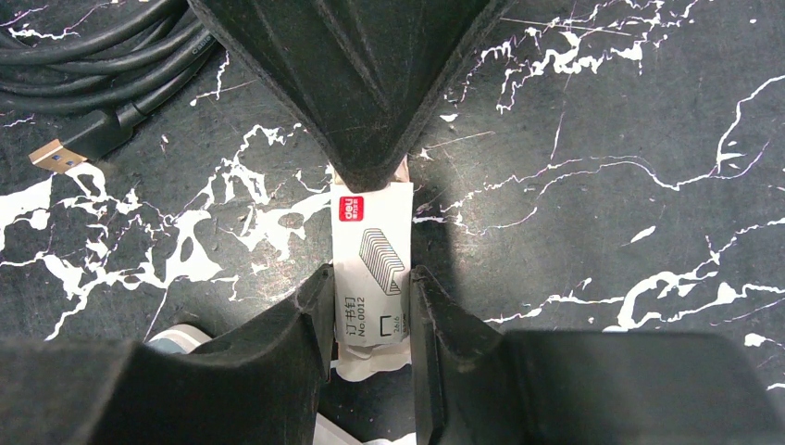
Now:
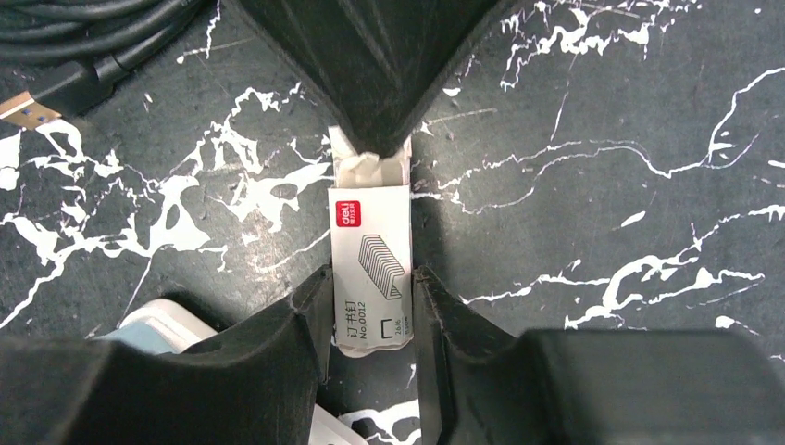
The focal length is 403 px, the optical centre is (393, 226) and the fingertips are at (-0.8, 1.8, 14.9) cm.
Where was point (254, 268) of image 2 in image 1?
[263, 296]
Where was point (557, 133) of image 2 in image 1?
[557, 151]
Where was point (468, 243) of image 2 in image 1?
[474, 265]
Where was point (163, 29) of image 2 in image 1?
[177, 76]
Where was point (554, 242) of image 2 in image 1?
[561, 261]
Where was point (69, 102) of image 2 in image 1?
[94, 146]
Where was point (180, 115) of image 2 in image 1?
[194, 153]
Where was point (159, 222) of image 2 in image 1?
[174, 255]
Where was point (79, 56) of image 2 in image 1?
[102, 104]
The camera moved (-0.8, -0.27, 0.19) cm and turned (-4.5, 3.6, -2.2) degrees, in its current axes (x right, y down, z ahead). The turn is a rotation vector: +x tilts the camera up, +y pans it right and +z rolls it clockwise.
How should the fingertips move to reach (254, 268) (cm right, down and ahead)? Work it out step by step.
Match in image 1: (263, 296)
Lens distortion: small
With the camera's turn undone = (263, 296) rotated by (4.5, -3.6, 2.2) degrees = (234, 259)
Parallax in x = 234 - 254 = -20 px
Pixels from centre = 234 - 393 = -159 px
Depth = (focal length * move right - pixels from centre * move ahead) / parallax = (403 * (-0.8) - (-159) * 0.19) / (-20) = (-322.4 - (-30.21)) / (-20) = -292.19 / (-20) = 14.6 cm
Right of the camera = (x - centre x) * depth / focal length = (254 - 393) * 14.6 / 403 = -5.0 cm
Down from the camera = (y - centre y) * depth / focal length = (268 - 226) * 14.6 / 403 = 1.5 cm
Offset = (right, down, depth) - fingertips = (-5.0, 1.5, 14.6) - (-0.8, 1.8, 14.9) = (-4.2, -0.3, -0.3) cm
Between the fingers? maybe
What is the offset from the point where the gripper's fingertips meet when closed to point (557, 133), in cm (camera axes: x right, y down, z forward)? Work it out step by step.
Match in image 1: (557, 151)
Lens distortion: small
With the camera's turn undone = (557, 151) rotated by (4.5, -3.6, 2.2) degrees = (534, 126)
Parallax in x = 534 - 557 = -23 px
Pixels from centre = 534 - 393 = 141 px
Depth = (focal length * move right - pixels from centre * move ahead) / parallax = (403 * (-0.8) - 141 * 0.19) / (-23) = (-322.4 - 26.79) / (-23) = -349.19 / (-23) = 15.2 cm
Right of the camera = (x - centre x) * depth / focal length = (557 - 393) * 15.2 / 403 = 6.2 cm
Down from the camera = (y - centre y) * depth / focal length = (133 - 226) * 15.2 / 403 = -3.5 cm
Offset = (right, down, depth) - fingertips = (6.2, -3.5, 15.2) - (-0.8, 1.8, 14.9) = (7.0, -5.3, 0.3) cm
Between the fingers? no
